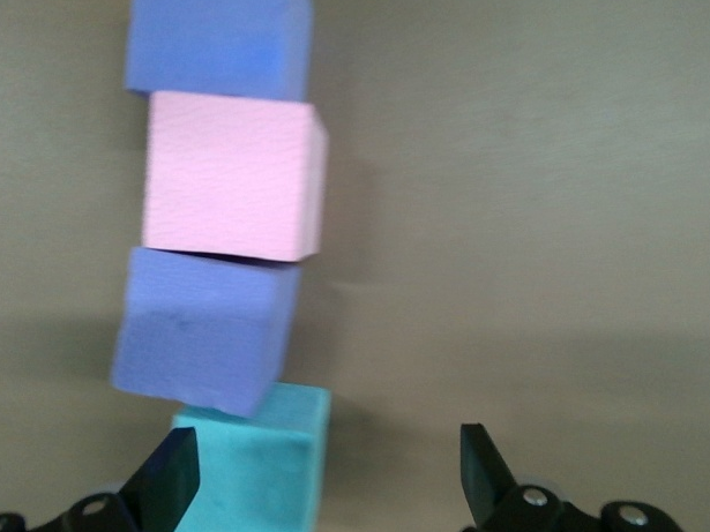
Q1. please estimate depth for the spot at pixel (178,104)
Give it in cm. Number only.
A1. 16.5

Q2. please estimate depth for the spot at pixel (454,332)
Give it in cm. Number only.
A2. 23.2

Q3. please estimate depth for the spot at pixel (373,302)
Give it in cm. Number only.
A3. 23.1

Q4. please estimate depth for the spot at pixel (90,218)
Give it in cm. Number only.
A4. 23.1

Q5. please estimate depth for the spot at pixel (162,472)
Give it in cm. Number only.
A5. 12.1

